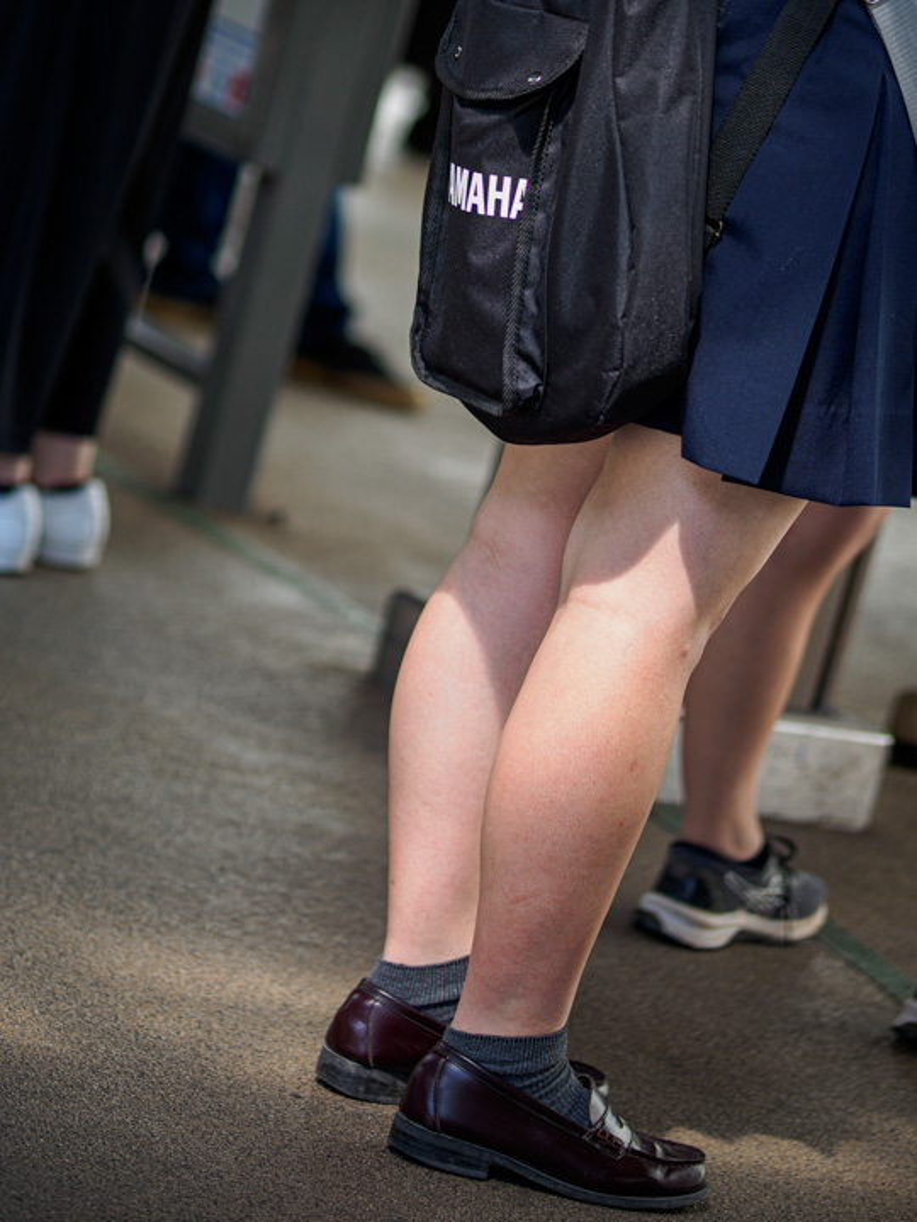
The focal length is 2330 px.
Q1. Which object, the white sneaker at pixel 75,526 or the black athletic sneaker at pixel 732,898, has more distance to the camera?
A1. The white sneaker.

